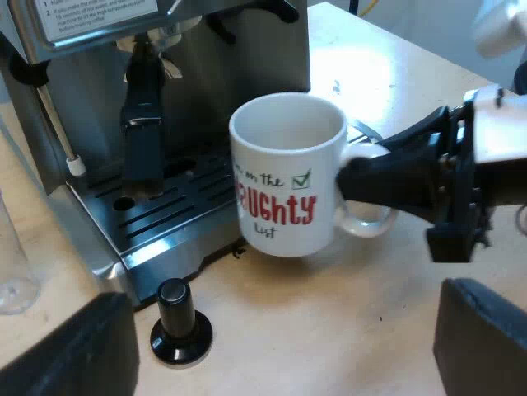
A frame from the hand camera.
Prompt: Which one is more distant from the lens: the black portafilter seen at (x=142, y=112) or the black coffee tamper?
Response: black coffee tamper

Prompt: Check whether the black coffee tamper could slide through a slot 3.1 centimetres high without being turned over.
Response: no

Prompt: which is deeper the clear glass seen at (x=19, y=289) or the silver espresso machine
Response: clear glass

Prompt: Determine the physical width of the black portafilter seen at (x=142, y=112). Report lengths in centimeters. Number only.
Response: 2.3

